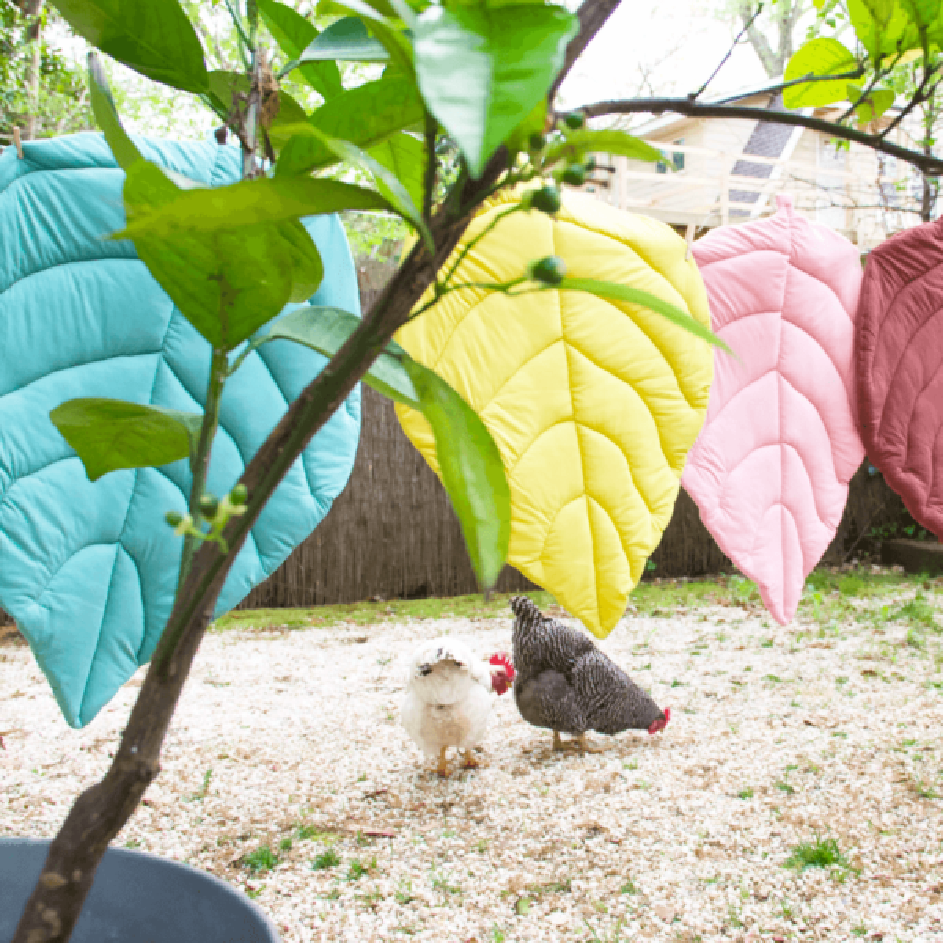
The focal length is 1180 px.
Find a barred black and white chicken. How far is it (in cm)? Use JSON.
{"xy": [574, 682], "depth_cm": 260.4}
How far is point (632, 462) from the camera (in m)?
1.548
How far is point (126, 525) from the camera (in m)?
1.430
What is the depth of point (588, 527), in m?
1.516
